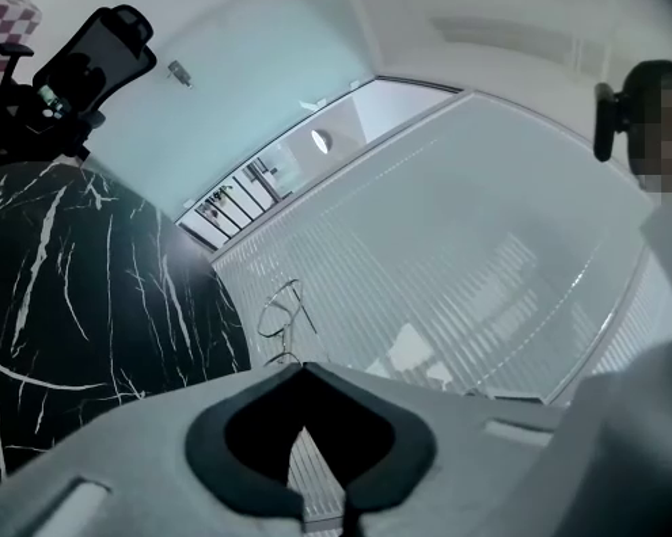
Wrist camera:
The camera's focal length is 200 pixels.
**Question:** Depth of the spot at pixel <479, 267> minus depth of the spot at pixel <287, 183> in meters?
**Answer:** -1.861 metres

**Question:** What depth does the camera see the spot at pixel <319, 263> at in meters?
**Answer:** 0.731 metres

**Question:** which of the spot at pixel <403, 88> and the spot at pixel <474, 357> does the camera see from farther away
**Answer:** the spot at pixel <403, 88>

